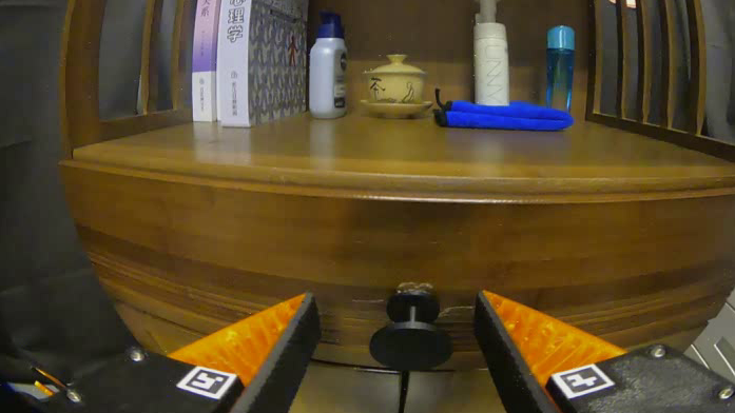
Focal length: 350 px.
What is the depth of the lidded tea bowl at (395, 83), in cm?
39.2
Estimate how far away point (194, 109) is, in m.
0.341
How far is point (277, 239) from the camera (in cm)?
16.8
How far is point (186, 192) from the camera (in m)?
0.167
